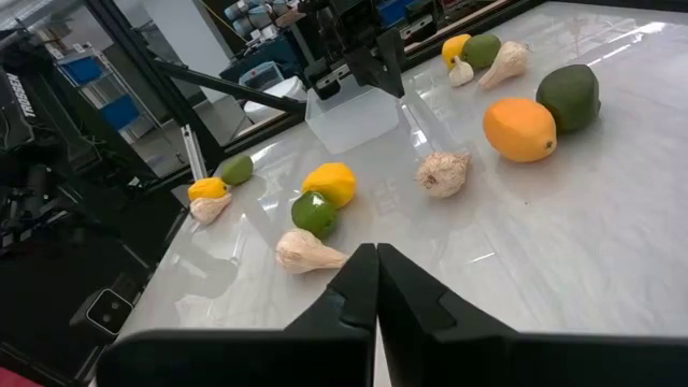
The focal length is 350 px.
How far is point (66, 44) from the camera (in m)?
3.29
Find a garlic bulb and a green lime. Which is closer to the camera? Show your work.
Garlic bulb: at (510, 63), depth: about 43.4 cm
Green lime: at (314, 211), depth: about 34.5 cm
Compare the depths: 34.5 < 43.4
Closer to the camera: green lime
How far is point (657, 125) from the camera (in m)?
0.28
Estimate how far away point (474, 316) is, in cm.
6.3
